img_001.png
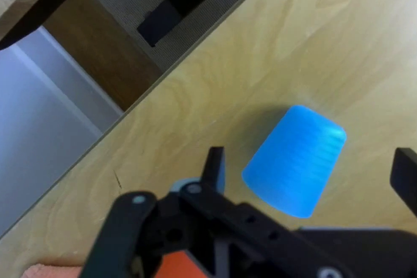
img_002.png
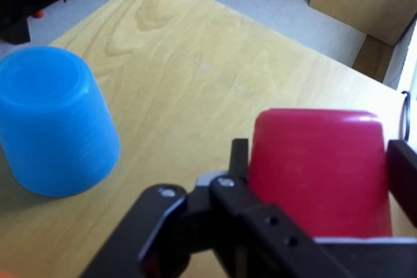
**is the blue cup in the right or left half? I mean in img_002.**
left

